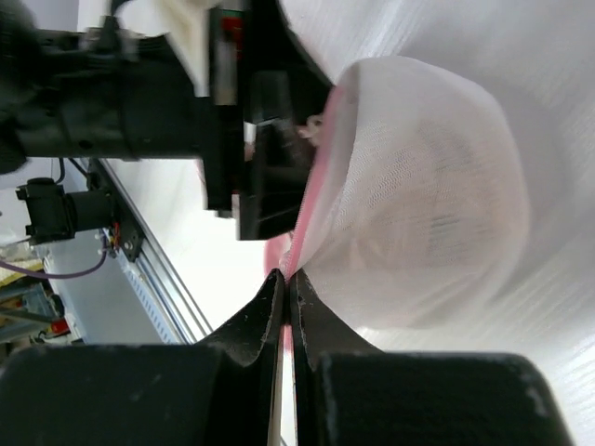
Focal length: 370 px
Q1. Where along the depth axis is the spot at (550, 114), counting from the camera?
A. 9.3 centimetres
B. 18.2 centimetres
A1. B

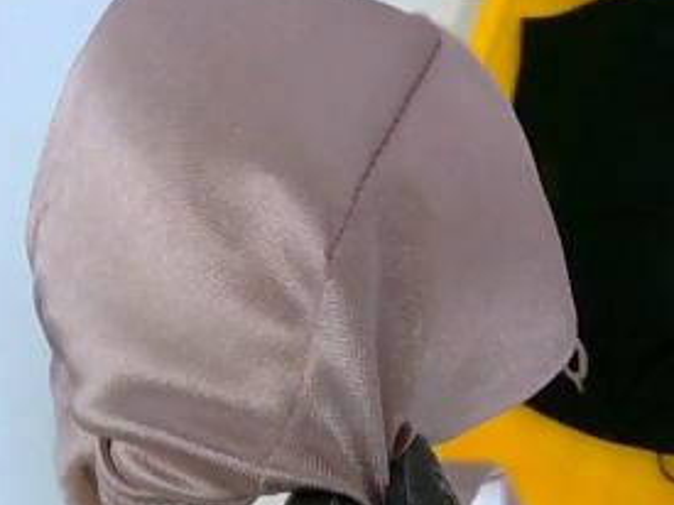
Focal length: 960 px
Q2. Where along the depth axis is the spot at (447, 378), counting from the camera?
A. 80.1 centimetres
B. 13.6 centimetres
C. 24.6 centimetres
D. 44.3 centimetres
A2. B

